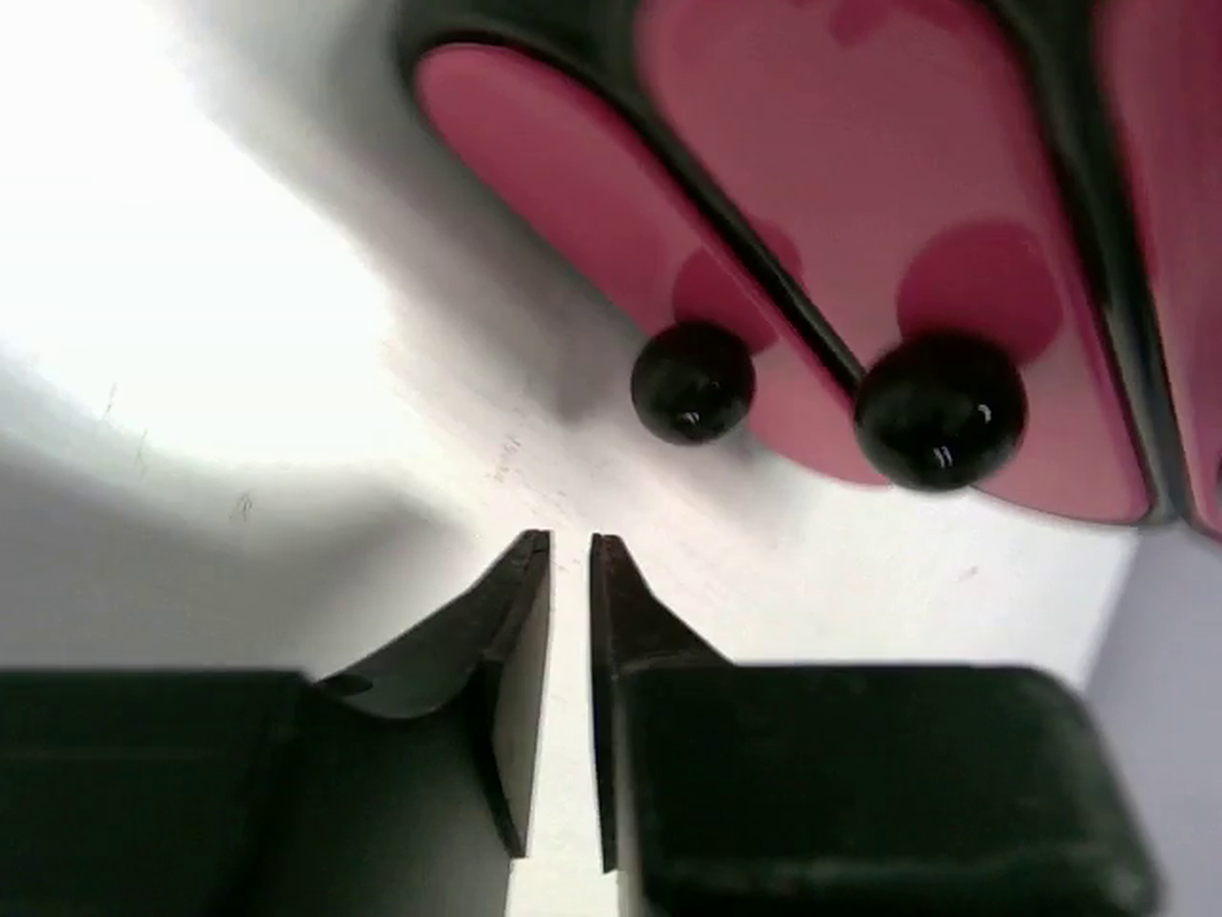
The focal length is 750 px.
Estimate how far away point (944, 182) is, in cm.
9.5
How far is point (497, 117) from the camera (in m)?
0.133
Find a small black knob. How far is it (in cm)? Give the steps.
Position in the image: (940, 415)
Endpoints: (941, 335), (941, 490)
Size in pixels = 490 − 335 = 155 px
Real size ≈ 2.9 cm
Depth = focal length × real size / size in pixels = 750 × 2.9 / 155 = 14.0 cm
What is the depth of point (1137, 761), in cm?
69.1
